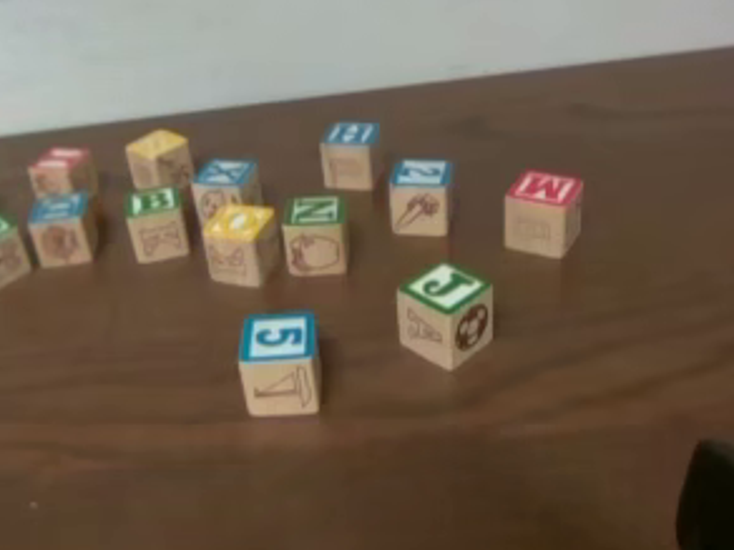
range to pixel column 235, row 310 (centimeters):
40.0
camera distance difference pixel column 609, row 86 vs pixel column 109, row 506 (centimeters):
26.9
line length pixel column 109, row 506 to pixel column 529, row 430 (centimeters):
16.3
distance between pixel column 235, row 310 and pixel column 448, row 355 (centimeters):
11.0
estimated depth of pixel column 380, row 179 (centimeters):
49.4
pixel column 531, row 345 depth value (centimeters):
36.6
Euclidean distance pixel column 609, row 86 to pixel column 531, row 345 (centimeters):
27.9
